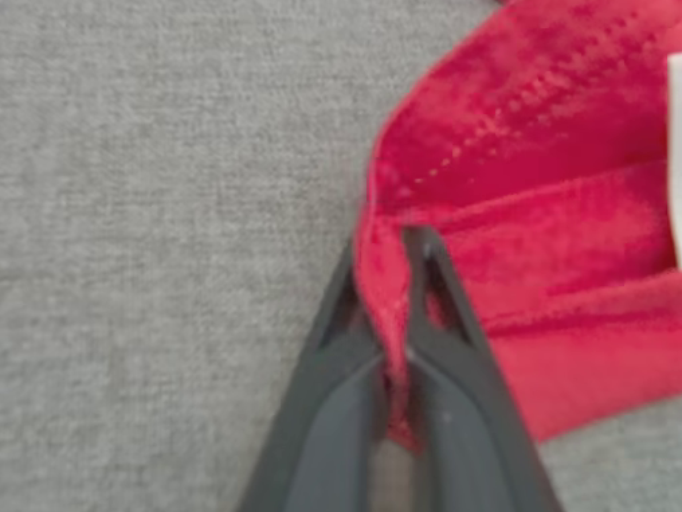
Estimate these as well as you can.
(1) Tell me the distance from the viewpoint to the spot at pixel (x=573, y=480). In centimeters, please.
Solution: Approx. 9.0 cm
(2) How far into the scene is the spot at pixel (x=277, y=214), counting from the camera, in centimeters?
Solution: Approx. 10.3 cm
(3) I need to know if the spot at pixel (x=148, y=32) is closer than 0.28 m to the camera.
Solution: Yep
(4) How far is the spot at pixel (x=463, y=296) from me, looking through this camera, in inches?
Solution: Approx. 3.3 in
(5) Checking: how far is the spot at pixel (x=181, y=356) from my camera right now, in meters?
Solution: Approx. 0.092 m
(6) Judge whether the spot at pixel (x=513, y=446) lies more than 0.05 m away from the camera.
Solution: Yep
